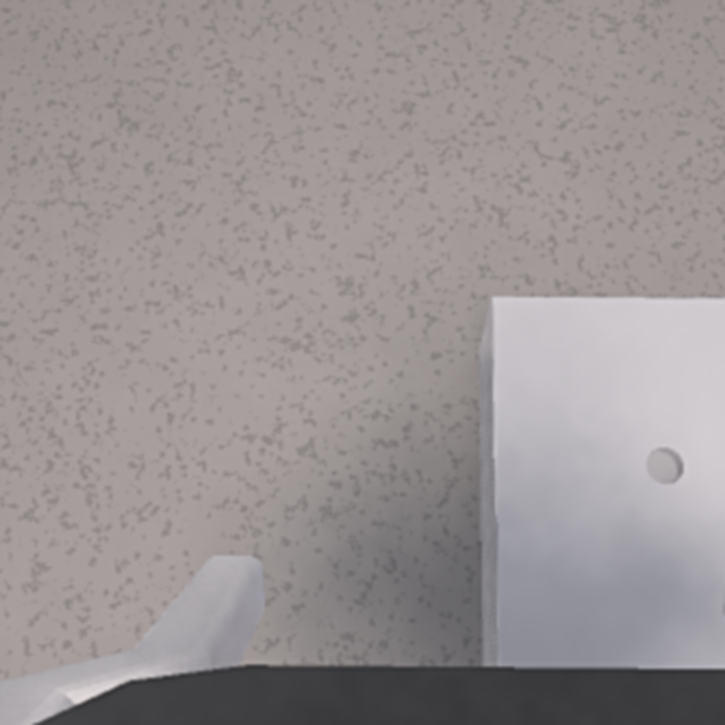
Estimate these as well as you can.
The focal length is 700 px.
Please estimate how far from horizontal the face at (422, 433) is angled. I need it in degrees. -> 0
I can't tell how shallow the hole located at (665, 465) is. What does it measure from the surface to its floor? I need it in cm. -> 0.6
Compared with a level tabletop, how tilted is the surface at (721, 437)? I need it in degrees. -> 0
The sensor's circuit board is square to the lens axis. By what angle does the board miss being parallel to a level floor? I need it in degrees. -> 20
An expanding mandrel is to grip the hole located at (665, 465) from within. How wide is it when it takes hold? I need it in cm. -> 1.1
